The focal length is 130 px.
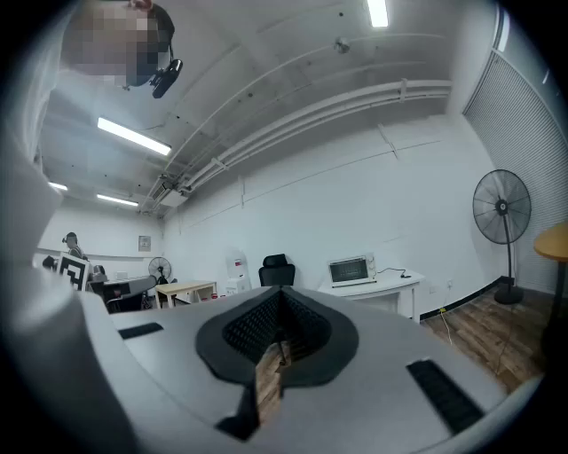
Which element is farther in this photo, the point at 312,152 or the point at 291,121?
the point at 312,152

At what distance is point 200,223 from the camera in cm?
292.4

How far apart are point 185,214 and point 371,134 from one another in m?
4.64

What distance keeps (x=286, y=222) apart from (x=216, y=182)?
2071 millimetres

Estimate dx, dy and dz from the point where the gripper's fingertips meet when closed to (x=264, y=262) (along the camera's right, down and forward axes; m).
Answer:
(-0.246, 0.513, 1.714)

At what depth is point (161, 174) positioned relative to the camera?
211.4cm

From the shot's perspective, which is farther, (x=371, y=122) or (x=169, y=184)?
(x=169, y=184)

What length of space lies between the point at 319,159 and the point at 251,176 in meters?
1.23

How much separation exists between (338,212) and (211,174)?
7.465 feet

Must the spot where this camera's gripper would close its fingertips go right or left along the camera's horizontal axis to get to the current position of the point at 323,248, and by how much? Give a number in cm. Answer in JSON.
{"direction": "right", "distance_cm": 52.7}

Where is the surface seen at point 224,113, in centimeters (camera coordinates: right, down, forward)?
(-109.0, -204.9, 199.1)

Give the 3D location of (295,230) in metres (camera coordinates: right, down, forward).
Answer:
(0.191, 0.115, 1.820)

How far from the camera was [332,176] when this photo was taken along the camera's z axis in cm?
169.3

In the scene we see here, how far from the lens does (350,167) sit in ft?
5.24

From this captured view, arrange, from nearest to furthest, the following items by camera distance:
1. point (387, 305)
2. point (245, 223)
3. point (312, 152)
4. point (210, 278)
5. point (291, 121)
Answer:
point (387, 305), point (291, 121), point (312, 152), point (245, 223), point (210, 278)

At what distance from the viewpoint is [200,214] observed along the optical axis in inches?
117.22

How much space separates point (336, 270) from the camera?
110.7 cm

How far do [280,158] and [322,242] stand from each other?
60.20 inches

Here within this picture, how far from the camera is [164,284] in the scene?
224.6cm

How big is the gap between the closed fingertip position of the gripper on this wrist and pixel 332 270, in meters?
1.18

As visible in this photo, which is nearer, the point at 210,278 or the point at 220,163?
the point at 220,163

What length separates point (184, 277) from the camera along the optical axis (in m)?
3.04

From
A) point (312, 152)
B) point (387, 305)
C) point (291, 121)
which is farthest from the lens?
point (312, 152)

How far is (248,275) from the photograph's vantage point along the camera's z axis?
206.4 centimetres

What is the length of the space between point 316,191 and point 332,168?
40.9cm

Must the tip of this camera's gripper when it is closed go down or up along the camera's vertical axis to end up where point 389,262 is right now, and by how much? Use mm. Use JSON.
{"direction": "down", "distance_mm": 407}

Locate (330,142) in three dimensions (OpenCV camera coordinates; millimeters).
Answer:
(729, -1195, 1776)
